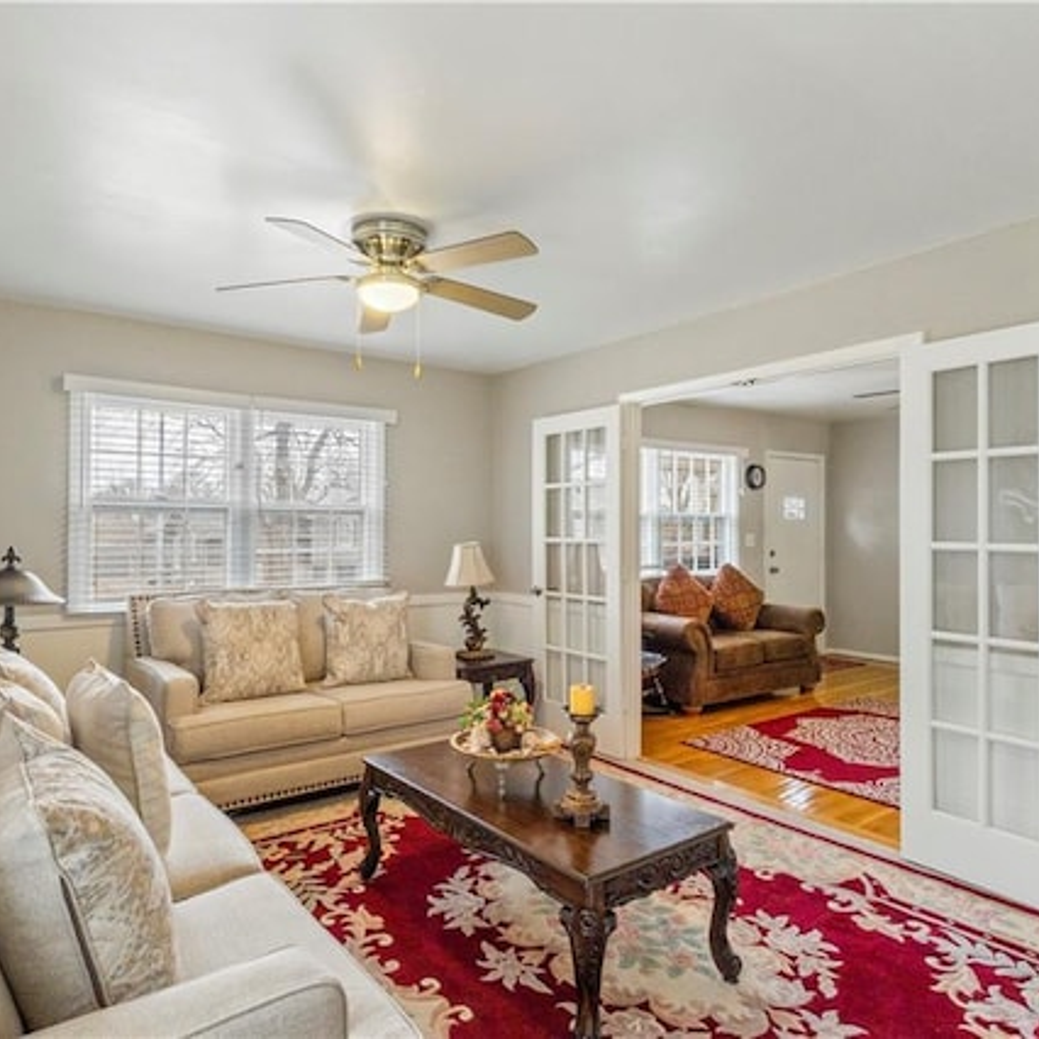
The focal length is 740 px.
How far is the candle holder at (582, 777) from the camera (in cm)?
221.3
